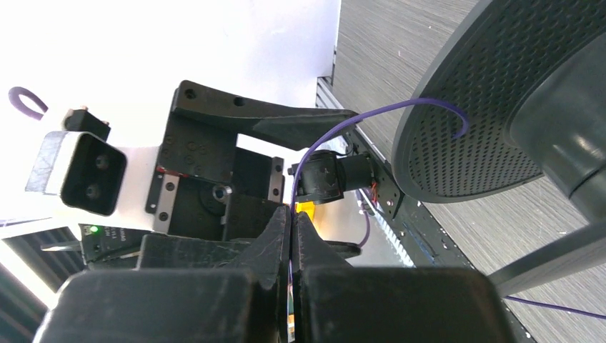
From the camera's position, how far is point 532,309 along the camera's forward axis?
304mm

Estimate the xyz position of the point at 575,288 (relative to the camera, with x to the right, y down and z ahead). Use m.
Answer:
(0.235, 0.096, 0.261)

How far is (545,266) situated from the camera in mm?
75

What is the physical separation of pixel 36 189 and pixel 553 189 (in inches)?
14.50

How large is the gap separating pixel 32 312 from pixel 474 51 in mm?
3331

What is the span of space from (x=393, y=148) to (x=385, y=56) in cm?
39.0

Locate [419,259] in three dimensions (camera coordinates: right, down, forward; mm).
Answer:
(185, 130, 473)

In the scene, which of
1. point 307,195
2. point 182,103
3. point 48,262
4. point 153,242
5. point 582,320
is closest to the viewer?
point 153,242

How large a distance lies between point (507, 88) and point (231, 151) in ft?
0.54

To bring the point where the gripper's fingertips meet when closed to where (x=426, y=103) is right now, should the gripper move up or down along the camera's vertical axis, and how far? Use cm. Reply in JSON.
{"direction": "up", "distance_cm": 4.4}

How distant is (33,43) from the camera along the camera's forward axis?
556mm

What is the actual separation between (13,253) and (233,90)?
8.585ft

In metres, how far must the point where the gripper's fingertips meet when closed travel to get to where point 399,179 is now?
0.06

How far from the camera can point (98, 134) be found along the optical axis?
7.47 inches

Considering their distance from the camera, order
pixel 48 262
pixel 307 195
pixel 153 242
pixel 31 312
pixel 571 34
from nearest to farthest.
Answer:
pixel 571 34, pixel 153 242, pixel 307 195, pixel 31 312, pixel 48 262

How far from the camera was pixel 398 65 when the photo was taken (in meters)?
0.44

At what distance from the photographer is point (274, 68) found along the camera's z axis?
0.73m

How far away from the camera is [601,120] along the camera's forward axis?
10.7 centimetres

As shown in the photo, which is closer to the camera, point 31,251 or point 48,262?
point 31,251

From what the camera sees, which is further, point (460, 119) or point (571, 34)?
point (460, 119)

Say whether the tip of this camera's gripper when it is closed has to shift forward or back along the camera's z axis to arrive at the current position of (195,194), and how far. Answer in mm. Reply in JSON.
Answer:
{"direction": "forward", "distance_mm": 66}

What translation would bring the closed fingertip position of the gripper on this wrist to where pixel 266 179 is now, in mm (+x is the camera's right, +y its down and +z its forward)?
(-24, -15, 101)

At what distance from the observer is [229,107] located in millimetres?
206

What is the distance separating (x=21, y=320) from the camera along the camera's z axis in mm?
2296

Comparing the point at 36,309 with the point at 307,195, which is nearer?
the point at 307,195

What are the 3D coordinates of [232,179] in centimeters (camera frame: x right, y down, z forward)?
(-5.1, 0.3, 23.5)
